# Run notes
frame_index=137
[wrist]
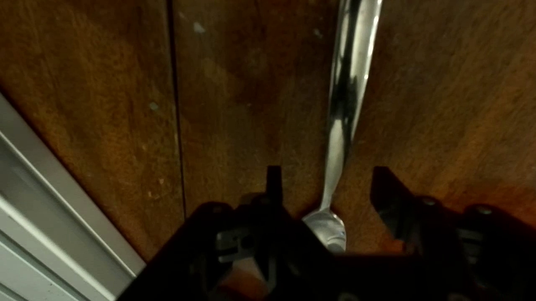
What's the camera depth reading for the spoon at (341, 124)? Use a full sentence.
From the viewpoint of this photo, the spoon at (341, 124) is 0.153m away.

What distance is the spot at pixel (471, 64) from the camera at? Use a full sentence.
The distance from the camera to the spot at pixel (471, 64) is 0.139m.

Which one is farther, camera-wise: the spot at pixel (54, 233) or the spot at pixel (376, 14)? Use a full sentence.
Given the spot at pixel (54, 233) and the spot at pixel (376, 14), the farther one from the lens is the spot at pixel (54, 233).

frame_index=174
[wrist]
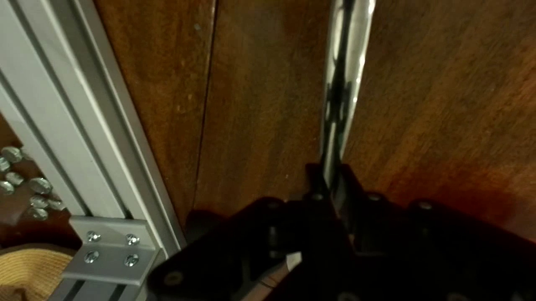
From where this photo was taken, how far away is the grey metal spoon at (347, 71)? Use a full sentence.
The distance from the camera to the grey metal spoon at (347, 71) is 0.134m.

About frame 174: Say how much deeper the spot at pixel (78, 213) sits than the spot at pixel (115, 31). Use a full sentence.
How much farther the spot at pixel (78, 213) is than the spot at pixel (115, 31) from the camera: 0.067m.

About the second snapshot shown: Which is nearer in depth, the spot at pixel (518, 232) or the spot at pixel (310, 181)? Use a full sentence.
Comparing the spot at pixel (518, 232) with the spot at pixel (310, 181), the nearer to the camera is the spot at pixel (310, 181).

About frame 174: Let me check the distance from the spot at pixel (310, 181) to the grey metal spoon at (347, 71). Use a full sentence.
The straight-line distance between the spot at pixel (310, 181) and the grey metal spoon at (347, 71) is 0.054m.

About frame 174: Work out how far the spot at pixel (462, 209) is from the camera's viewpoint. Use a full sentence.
The distance from the camera to the spot at pixel (462, 209) is 0.267m.

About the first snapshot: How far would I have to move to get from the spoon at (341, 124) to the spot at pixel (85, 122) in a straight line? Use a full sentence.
The vector from the spoon at (341, 124) to the spot at pixel (85, 122) has a length of 0.131m.

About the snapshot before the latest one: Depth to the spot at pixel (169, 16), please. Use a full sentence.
The depth of the spot at pixel (169, 16) is 0.126m.

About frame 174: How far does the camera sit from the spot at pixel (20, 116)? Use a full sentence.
From where the picture was taken, the spot at pixel (20, 116) is about 0.220m away.

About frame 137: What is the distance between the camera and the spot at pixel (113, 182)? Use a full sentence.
The distance from the camera to the spot at pixel (113, 182) is 0.188m.

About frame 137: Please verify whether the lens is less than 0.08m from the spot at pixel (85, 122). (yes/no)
no

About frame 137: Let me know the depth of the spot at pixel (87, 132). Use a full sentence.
The distance from the camera to the spot at pixel (87, 132) comes out to 0.164m.

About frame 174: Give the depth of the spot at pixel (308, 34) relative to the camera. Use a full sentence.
Along the camera's viewing axis, the spot at pixel (308, 34) is 0.198m out.

